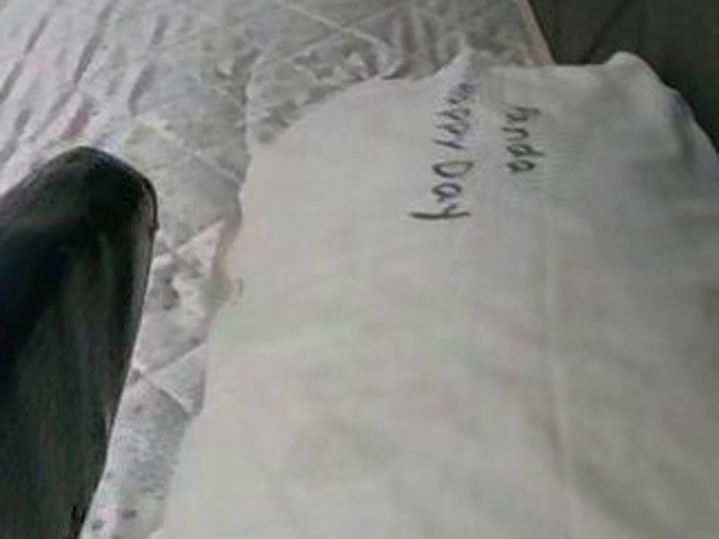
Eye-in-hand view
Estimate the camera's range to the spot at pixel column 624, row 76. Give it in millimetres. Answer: 604 mm
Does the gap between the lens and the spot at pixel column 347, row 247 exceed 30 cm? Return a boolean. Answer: true
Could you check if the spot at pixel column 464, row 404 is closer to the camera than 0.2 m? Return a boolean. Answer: false
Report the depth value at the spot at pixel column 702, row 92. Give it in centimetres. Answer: 58.4 cm
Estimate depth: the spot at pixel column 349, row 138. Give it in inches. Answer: 22.1 in
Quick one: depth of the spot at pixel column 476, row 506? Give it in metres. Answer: 0.344 m
